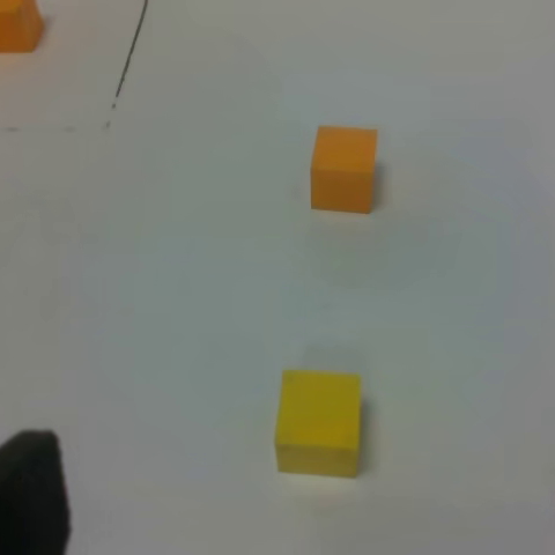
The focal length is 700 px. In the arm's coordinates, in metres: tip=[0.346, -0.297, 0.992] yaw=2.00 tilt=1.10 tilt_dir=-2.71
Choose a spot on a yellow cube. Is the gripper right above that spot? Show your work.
Yellow cube: pixel (318, 422)
Going straight down, the gripper lands: below the picture
Gap right in the picture ≈ 0.014 m
Gap up in the picture ≈ 0.086 m
Picture right, in the arm's axes = (cos(yaw), sin(yaw)) = (cos(2.00), sin(2.00)) = (-0.416, 0.909)
Picture up, in the arm's axes = (-sin(yaw), cos(yaw)) = (-0.909, -0.416)
Move = gap right × picture right + gap up × picture up = 0.014 × (-0.416, 0.909) + 0.086 × (-0.909, -0.416) = (-0.084, -0.023) m
New position = tip + move = (0.346, -0.297) + (-0.084, -0.023) = (0.262, -0.320) m
Distance to move = √((-0.084)² + (-0.023)²) = 0.087 m
Lined up (within 0.02 m)? 0.087 ≥ 0.02, so no
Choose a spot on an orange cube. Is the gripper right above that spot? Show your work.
Orange cube: pixel (345, 169)
Going straight down, the gripper lands: below the picture
Gap right in the picture ≈ 0.036 m
Gap up in the picture ≈ 0.228 m
Picture right, in the arm's axes = (cos(yaw), sin(yaw)) = (cos(2.00), sin(2.00)) = (-0.416, 0.909)
Picture up, in the arm's axes = (-sin(yaw), cos(yaw)) = (-0.909, -0.416)
Move = gap right × picture right + gap up × picture up = 0.036 × (-0.416, 0.909) + 0.228 × (-0.909, -0.416) = (-0.222, -0.062) m
New position = tip + move = (0.346, -0.297) + (-0.222, -0.062) = (0.124, -0.359) m
Distance to move = √((-0.222)² + (-0.062)²) = 0.230 m
Lined up (within 0.02 m)? 0.230 ≥ 0.02, so no
